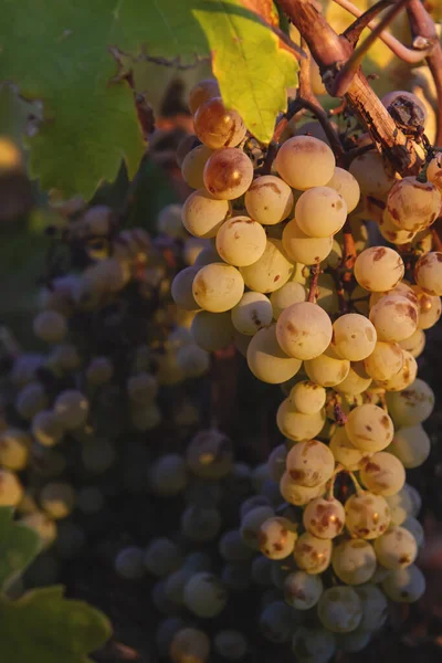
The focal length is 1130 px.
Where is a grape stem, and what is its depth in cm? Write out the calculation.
Position in the image: (314, 283)
Edge pixels: (312, 303), (316, 263)
Size in the image = sqrt((316 - 312)**2 + (303 - 263)**2) = 40 px
Real size ~ 1.2 cm
Distance = focal length * real size / size in the image = 1130 * 1.2 / 40 = 33.9 cm
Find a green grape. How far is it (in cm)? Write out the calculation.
Position in the image: (270, 358)
Edge pixels: (254, 335), (285, 380)
Size in the image = sqrt((285 - 254)**2 + (380 - 335)**2) = 55 px
Real size ~ 1.6 cm
Distance = focal length * real size / size in the image = 1130 * 1.6 / 55 = 32.9 cm
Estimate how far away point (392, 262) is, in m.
0.331
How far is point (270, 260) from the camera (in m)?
0.338
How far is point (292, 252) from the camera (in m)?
0.333
